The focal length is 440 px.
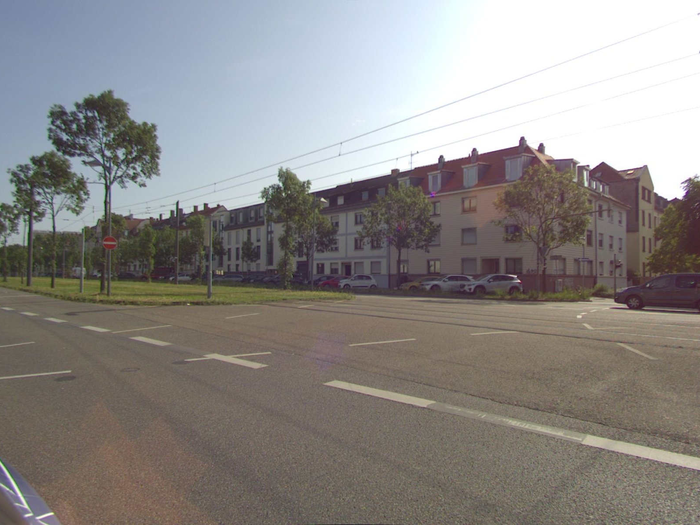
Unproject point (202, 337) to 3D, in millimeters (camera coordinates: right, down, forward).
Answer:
(-4026, 1979, 11972)

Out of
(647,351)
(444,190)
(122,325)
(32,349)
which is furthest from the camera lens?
(444,190)

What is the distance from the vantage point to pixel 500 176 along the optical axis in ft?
139

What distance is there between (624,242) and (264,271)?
4998cm

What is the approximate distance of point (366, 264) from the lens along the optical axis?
174 feet

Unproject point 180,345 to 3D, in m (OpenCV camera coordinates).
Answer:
(-4.03, 1.94, 10.49)

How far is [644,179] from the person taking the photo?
59203 mm

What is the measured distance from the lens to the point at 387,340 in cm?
1026

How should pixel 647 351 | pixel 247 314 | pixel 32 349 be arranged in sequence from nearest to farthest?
pixel 647 351
pixel 32 349
pixel 247 314

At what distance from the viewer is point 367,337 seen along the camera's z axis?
35.3ft

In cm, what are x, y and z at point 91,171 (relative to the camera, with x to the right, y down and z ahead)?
(-1334, -458, 2267)

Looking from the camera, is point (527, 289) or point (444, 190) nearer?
point (527, 289)

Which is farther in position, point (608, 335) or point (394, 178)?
point (394, 178)

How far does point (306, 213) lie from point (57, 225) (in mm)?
18519

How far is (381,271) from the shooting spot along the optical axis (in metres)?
51.2

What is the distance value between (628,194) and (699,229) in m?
30.7

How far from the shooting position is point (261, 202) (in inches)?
1158

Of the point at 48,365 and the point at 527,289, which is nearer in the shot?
the point at 48,365

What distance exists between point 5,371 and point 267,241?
204 feet

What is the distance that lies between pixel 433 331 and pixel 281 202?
21.0 meters

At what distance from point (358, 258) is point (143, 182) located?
33713 millimetres

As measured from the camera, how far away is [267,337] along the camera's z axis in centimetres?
1139

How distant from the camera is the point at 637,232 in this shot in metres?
56.4
